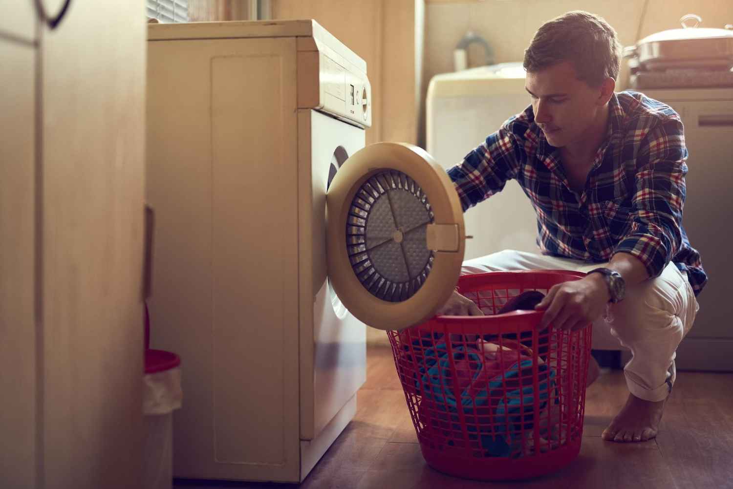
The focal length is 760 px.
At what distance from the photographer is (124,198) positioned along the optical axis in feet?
3.12

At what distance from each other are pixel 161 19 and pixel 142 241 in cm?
147

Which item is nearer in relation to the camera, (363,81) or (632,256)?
(632,256)

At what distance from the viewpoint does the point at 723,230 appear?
2406 millimetres

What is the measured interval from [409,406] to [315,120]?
566mm

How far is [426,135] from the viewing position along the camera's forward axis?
276 cm

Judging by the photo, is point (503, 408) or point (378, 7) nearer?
point (503, 408)

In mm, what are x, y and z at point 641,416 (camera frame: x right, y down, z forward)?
(596, 373, 1645)

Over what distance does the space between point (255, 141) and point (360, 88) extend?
1.45ft

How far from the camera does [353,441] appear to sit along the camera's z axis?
1.66 m

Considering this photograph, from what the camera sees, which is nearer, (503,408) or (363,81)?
(503,408)

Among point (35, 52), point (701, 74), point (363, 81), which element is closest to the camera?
point (35, 52)

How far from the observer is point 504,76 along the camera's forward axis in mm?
2623

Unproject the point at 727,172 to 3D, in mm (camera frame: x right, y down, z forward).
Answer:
(1140, -227, 2400)

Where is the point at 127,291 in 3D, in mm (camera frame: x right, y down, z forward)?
(-306, 60, 974)

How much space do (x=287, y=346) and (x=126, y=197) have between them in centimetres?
49

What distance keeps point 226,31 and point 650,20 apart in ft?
7.05

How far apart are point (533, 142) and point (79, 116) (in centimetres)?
116

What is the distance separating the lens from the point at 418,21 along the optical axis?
285 cm

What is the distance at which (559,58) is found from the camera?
64.2 inches

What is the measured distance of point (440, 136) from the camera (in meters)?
2.66

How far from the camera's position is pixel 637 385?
5.33 feet

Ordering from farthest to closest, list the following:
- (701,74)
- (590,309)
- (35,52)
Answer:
1. (701,74)
2. (590,309)
3. (35,52)
